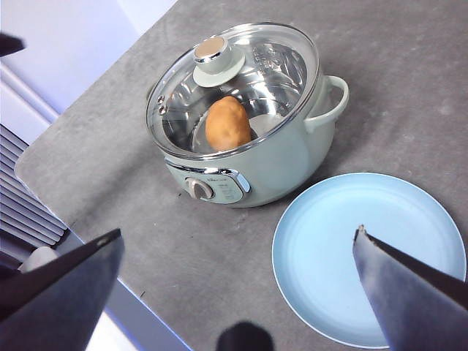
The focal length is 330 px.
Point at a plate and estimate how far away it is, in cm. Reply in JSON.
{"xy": [314, 268], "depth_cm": 39.3}
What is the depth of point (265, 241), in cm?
44.2
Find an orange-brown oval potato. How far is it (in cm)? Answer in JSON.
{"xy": [227, 127], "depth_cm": 44.3}
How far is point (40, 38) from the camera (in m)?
1.291
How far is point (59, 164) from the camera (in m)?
0.711
